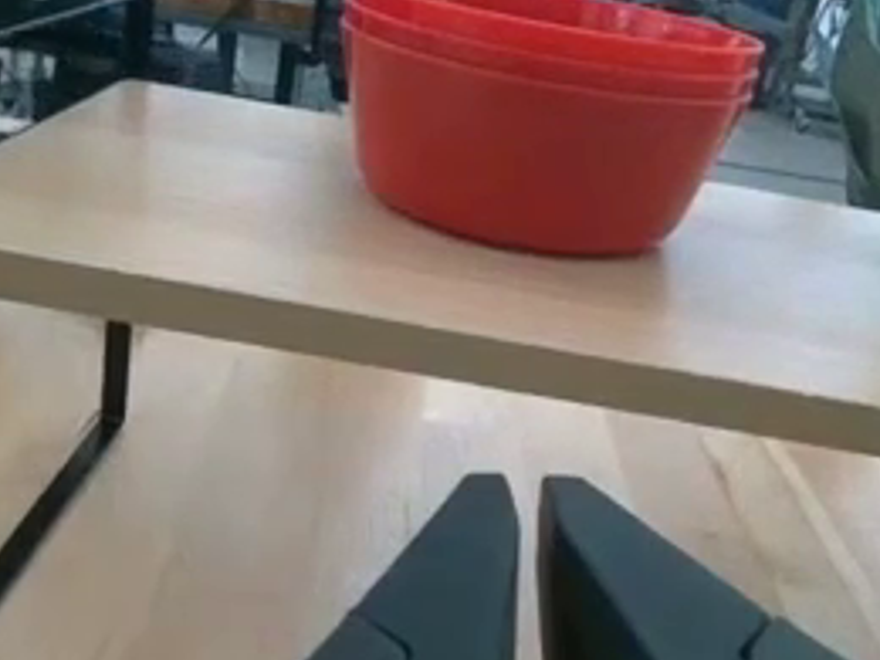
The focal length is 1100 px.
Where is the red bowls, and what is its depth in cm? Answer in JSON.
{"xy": [546, 99], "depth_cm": 27.4}
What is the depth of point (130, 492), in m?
0.43
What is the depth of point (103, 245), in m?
0.26
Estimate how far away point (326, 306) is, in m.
0.24
